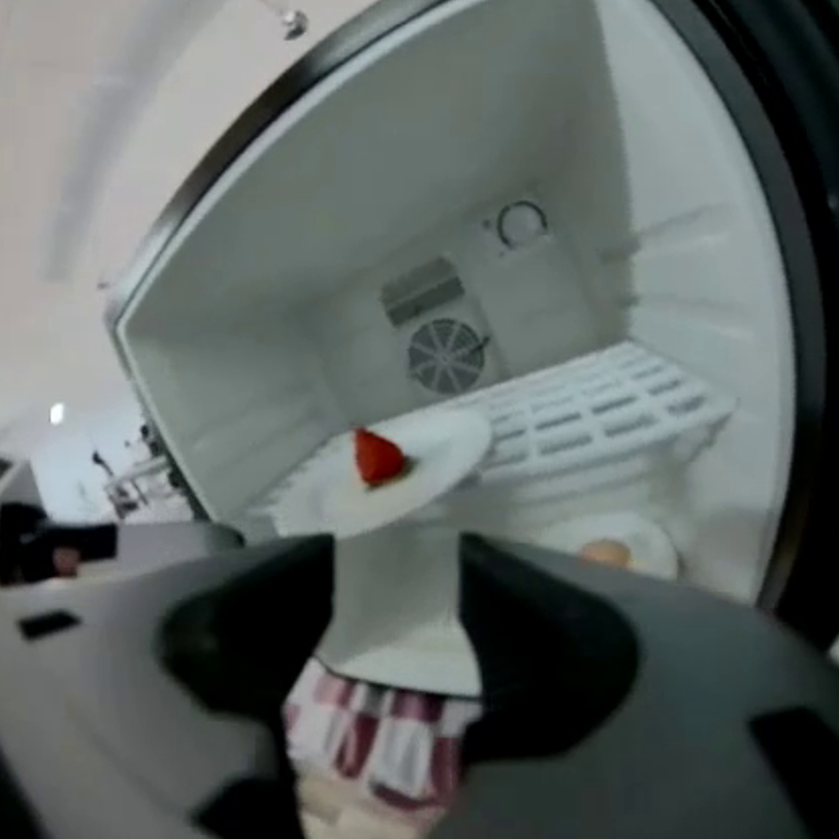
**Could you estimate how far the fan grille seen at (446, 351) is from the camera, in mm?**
Its depth is about 317 mm.

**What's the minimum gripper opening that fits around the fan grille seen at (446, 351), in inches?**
It measures about 3.2 in.

